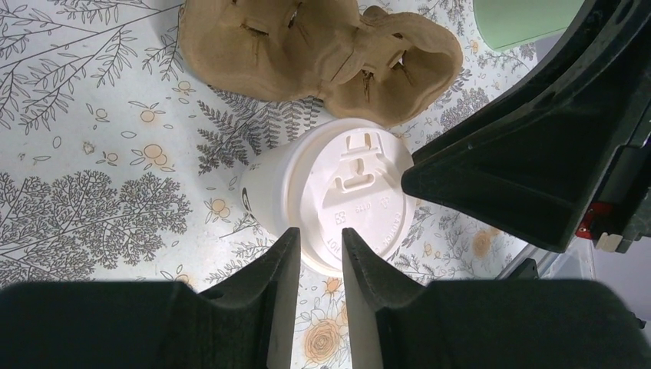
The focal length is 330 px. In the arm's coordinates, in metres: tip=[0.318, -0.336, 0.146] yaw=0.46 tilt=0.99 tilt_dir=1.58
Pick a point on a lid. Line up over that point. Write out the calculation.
Lid: at (353, 197)
Going straight down, the gripper lands at: (308, 226)
Offset right in the image ≈ 0.028 m
Offset up in the image ≈ 0.013 m
Image right, in the arm's axes = (cos(yaw), sin(yaw)) = (cos(0.46), sin(0.46)) = (0.896, 0.444)
Image up, in the arm's axes = (-sin(yaw), cos(yaw)) = (-0.444, 0.896)
Move = offset right × image right + offset up × image up = 0.028 × (0.896, 0.444) + 0.013 × (-0.444, 0.896) = (0.019, 0.024) m
New position = tip + move = (0.318, -0.336) + (0.019, 0.024) = (0.337, -0.312) m
Distance to move = √(0.019² + 0.024²) = 0.031 m
Lined up before the move (within 0.02 m)? 0.031 ≥ 0.02, so no
